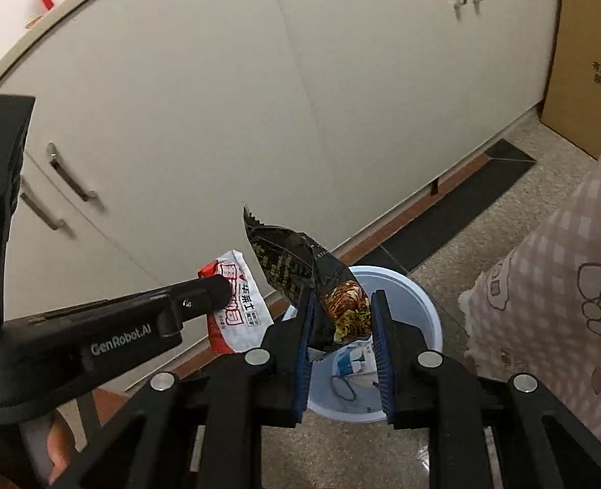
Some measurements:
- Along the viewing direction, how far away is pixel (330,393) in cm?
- Roughly 58.6 centimetres.
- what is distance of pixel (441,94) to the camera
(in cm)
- Approximately 57.1 centimetres.
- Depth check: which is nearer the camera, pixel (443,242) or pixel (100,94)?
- Pixel (100,94) is in front.
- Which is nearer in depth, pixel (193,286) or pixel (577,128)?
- Pixel (193,286) is nearer.
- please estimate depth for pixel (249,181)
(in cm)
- It's roughly 50.2 centimetres from the lens.
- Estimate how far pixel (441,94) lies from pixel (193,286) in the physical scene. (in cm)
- It's about 64.3 centimetres.
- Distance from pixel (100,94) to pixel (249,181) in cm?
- It's about 27.6 centimetres.
